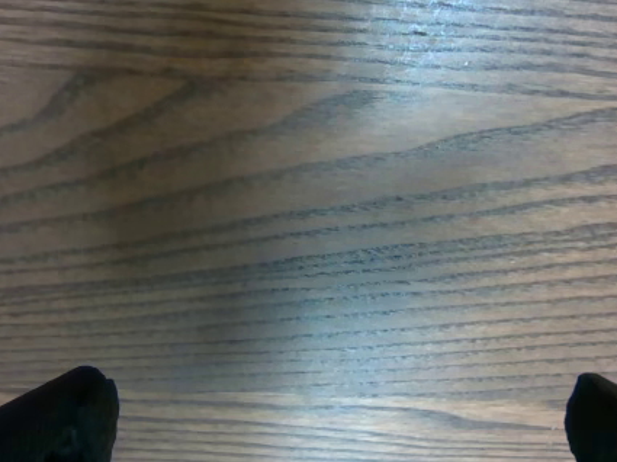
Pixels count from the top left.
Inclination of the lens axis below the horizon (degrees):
67
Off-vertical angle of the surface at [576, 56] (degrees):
90
